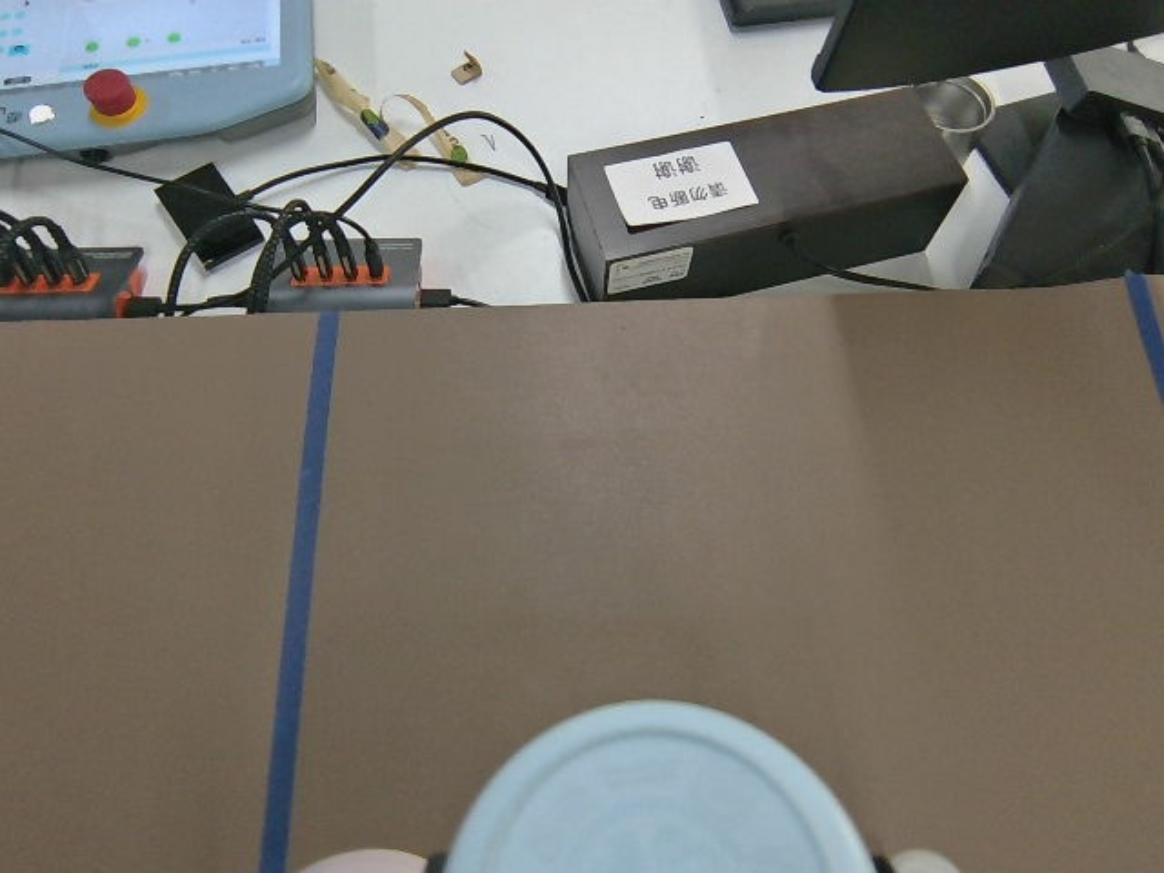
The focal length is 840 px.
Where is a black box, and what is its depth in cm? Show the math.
Position in the image: (762, 191)
Edges: (755, 119), (787, 282)
Size in pixels = √((787 − 755)² + (282 − 119)²) = 166 px
Physical size ≈ 10.0 cm
Depth = focal length × physical size ÷ size in pixels = 840 × 10.0 ÷ 166 = 50.6 cm
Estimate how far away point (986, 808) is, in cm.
32.2
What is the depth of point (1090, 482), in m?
0.380
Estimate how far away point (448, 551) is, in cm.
35.9
